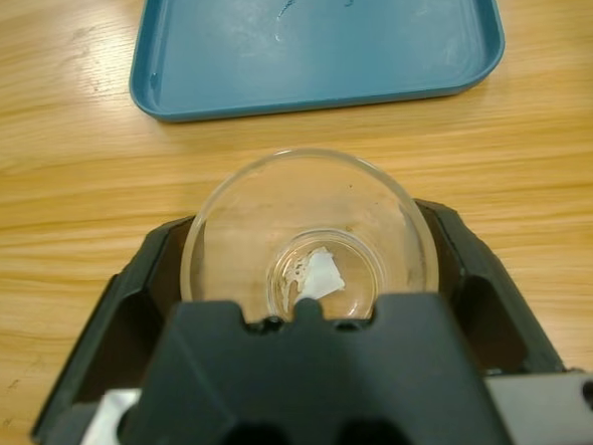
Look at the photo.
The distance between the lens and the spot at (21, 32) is 27.5cm.
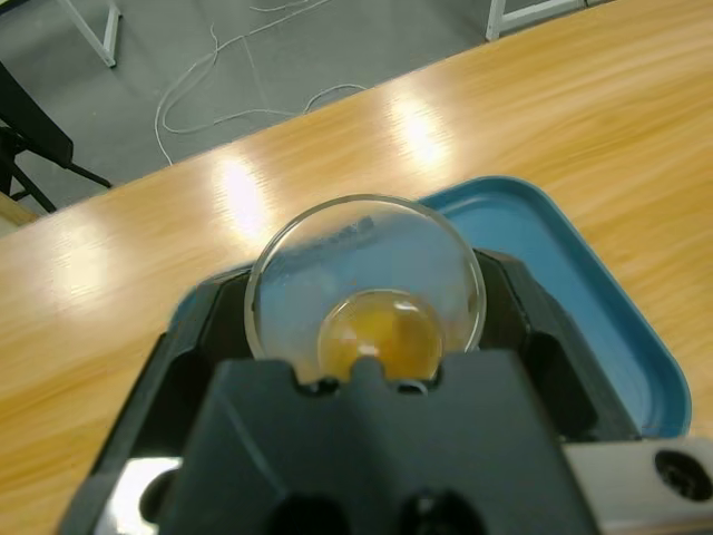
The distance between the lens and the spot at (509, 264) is 9.2cm.
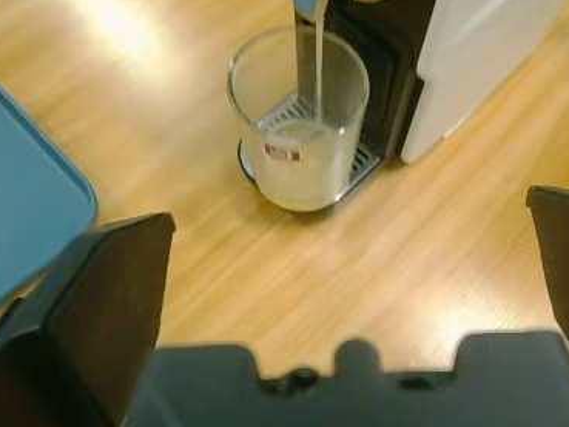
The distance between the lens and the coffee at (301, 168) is 25.5cm.
